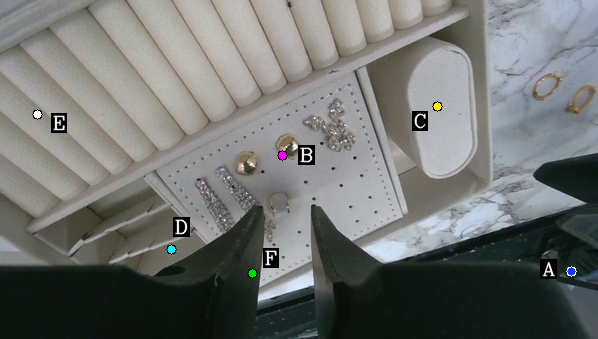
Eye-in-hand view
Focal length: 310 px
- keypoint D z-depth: 190mm
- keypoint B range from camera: 149mm
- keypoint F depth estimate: 103mm
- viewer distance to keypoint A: 419mm
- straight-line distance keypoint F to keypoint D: 109mm
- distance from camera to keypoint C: 140mm
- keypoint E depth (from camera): 122mm
